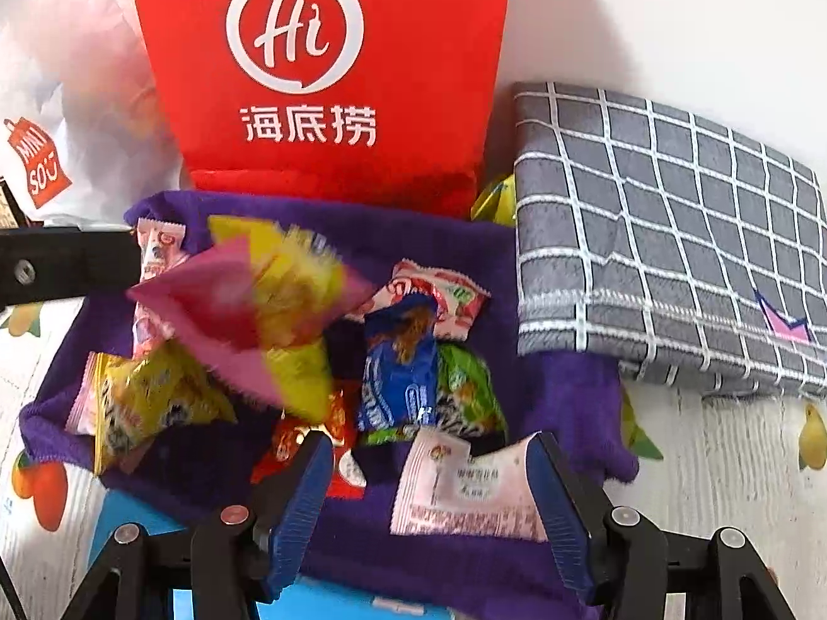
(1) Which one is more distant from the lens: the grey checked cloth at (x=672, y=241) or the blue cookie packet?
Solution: The grey checked cloth sits farther back.
